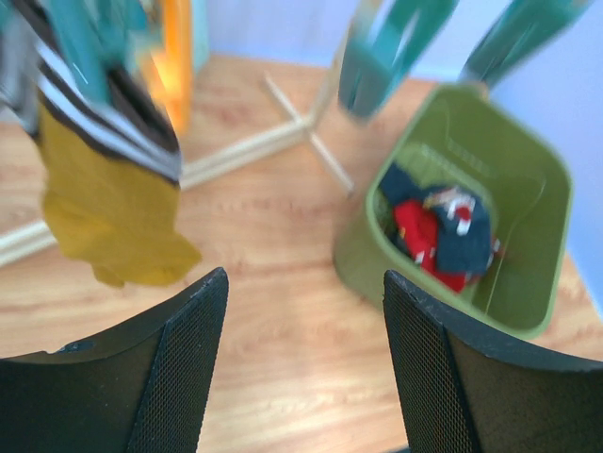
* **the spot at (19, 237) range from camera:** 16in
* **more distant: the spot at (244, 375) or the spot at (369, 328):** the spot at (369, 328)
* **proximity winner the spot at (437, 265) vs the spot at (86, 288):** the spot at (86, 288)
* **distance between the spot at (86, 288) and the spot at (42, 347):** 3in
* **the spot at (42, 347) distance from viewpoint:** 16in
